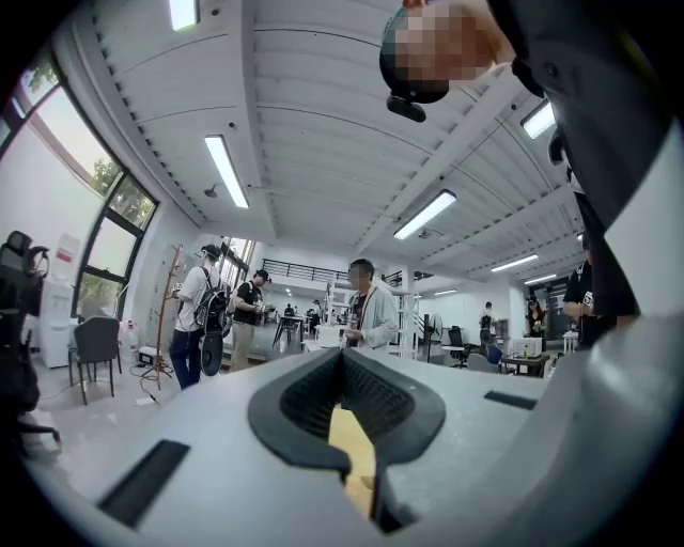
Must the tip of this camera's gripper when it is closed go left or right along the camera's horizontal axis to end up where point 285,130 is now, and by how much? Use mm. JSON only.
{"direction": "left", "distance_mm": 562}

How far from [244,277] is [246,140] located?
210.97 inches

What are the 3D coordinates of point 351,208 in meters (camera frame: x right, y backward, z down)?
(0.199, -2.550, -1.011)

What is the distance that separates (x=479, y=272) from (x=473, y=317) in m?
1.360

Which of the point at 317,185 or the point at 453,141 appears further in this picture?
the point at 317,185

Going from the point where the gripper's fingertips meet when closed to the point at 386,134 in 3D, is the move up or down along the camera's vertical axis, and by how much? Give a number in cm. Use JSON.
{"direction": "up", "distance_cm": 142.3}

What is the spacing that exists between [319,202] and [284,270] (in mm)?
3098

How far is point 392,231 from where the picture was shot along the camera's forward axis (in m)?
3.093

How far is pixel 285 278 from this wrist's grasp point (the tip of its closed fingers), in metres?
5.125

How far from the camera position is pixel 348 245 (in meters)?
3.890

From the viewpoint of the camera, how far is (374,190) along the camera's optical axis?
2125mm

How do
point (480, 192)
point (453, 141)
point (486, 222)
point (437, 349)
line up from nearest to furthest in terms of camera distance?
point (453, 141) → point (480, 192) → point (486, 222) → point (437, 349)

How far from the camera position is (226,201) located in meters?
2.447

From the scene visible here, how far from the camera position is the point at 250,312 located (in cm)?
219.7

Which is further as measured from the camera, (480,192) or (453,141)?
(480,192)

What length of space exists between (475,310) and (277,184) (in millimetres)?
5845

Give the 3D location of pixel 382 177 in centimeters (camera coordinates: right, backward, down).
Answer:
(55.5, -187.6, -119.2)

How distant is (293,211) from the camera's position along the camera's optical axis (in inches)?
107.95

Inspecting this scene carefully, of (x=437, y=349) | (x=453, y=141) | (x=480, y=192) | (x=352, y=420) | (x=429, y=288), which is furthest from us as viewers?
(x=429, y=288)

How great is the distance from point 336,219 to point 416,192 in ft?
5.015

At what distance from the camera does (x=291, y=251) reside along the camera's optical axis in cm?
513.2

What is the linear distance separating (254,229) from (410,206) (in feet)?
10.466

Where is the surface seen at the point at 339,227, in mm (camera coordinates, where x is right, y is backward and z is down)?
(7, -3161, -866)

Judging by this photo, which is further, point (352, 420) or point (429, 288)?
point (429, 288)

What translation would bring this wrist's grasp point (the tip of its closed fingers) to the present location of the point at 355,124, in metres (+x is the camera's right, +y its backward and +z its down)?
(0.151, -1.134, -1.469)

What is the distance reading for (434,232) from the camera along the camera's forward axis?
7.862ft

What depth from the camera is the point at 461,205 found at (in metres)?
2.068
